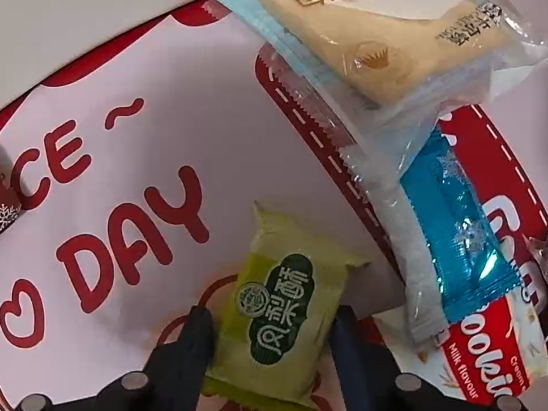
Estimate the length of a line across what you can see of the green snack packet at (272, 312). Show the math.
Real size ≈ 3.5 cm
Endpoints: (229, 299), (328, 331)
Size in the image = √((328 − 229)² + (331 − 299)²) = 104 px
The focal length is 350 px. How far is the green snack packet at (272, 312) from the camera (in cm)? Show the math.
Depth = focal length × real size / size in the image = 350 × 3.5 / 104 = 11.8 cm
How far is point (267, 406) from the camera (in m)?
0.109
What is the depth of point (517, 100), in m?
0.153
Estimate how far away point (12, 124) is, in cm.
14.3
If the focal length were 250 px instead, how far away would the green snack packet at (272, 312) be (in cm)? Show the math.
Depth = focal length × real size / size in the image = 250 × 3.5 / 104 = 8.4 cm
